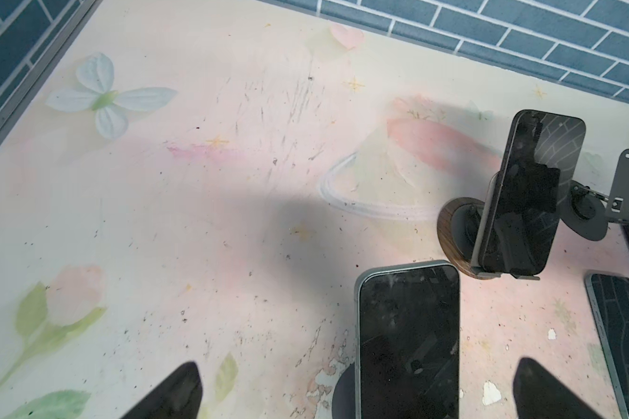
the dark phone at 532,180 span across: 0.07 metres.
